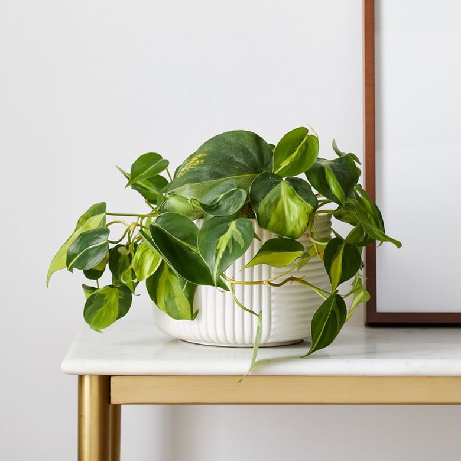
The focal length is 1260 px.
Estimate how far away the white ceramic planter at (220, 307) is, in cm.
160.2
